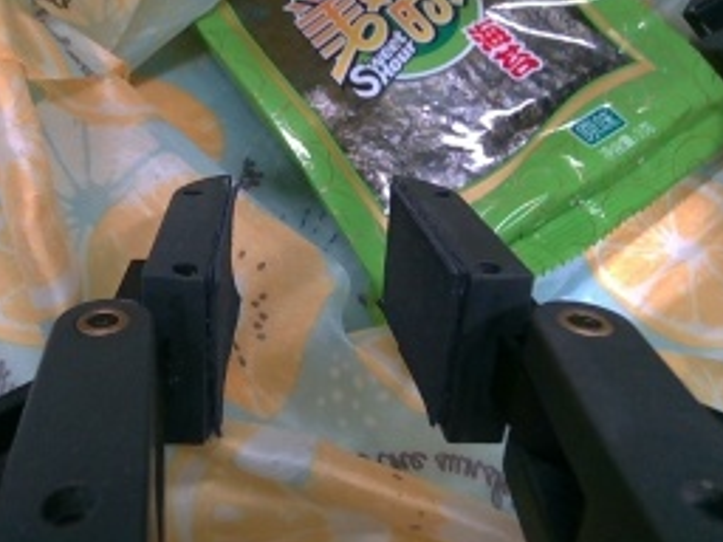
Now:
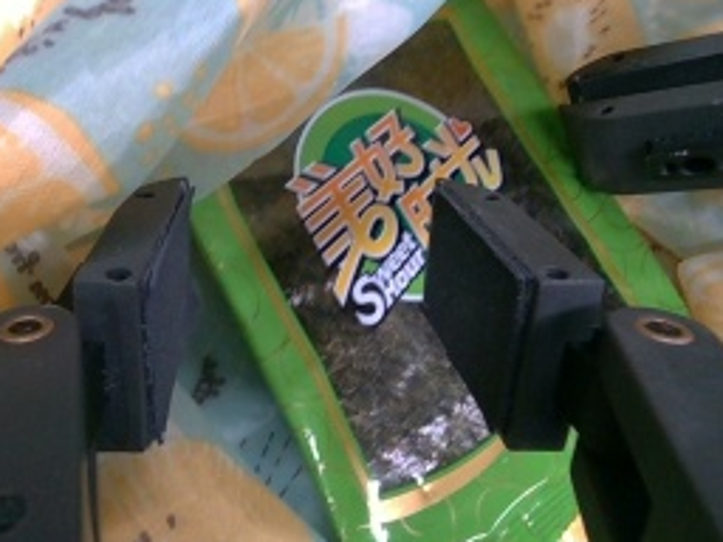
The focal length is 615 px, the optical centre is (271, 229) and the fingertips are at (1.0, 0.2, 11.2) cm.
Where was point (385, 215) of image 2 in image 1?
[375, 21]
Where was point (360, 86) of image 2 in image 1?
out of view
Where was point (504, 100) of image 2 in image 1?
out of view
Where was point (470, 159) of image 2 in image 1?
out of view
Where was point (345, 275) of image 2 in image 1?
[342, 64]
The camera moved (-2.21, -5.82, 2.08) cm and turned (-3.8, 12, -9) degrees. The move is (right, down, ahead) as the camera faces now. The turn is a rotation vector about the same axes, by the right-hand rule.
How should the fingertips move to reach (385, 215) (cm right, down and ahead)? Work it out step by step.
In image 1: (375, 21)
Lens distortion: small
With the camera's turn undone = (375, 21) rotated by (3.8, -12, 9) degrees = (281, -12)
Disparity in y = -12 − 215 = -227 px
Pixels from centre = -12 − 229 = -241 px
Depth = (focal length × move down − pixels from centre × move ahead) / disparity = (615 × (-5.82) − (-241) × 2.08) / (-227) = (-3579.3 − (-501.28)) / (-227) = -3078.02 / (-227) = 13.6 cm
Right of the camera = (x − centre x) × depth / focal length = (385 − 271) × 13.6 / 615 = 2.5 cm
Down from the camera = (y − centre y) × depth / focal length = (215 − 229) × 13.6 / 615 = -0.3 cm
Offset = (right, down, depth) − fingertips = (2.5, -0.3, 13.6) − (1.0, 0.2, 11.2) = (1.5, -0.5, 2.4) cm
Is that point where the fingertips would close? no
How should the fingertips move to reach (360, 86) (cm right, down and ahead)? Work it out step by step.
In image 1: out of view, so can't triangulate
Estimated depth ≈ 14.4 cm
Right of the camera = (x − centre x) × depth / focal length = (360 − 271) × 14.4 / 615 = 2.1 cm
Down from the camera = (y − centre y) × depth / focal length = (86 − 229) × 14.4 / 615 = -3.3 cm
Offset = (right, down, depth) − fingertips = (2.1, -3.3, 14.4) − (1.0, 0.2, 11.2) = (1.1, -3.5, 3.2) cm
Is that point where the fingertips would close? no
